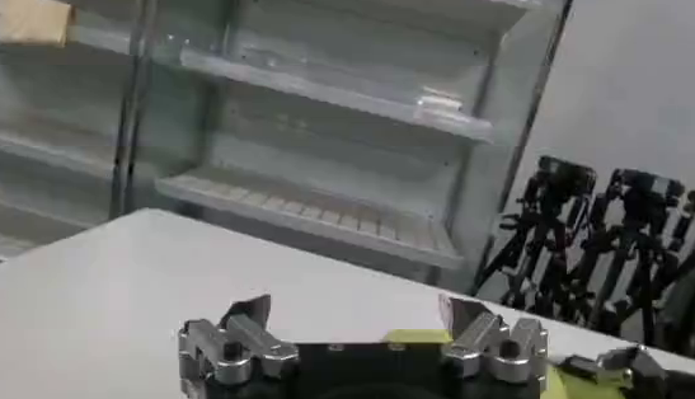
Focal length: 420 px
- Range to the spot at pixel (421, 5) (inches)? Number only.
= 52.9
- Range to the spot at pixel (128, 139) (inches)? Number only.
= 41.9
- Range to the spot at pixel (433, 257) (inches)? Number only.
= 46.1
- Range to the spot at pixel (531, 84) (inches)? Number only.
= 40.8
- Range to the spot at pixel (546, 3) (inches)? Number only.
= 42.2
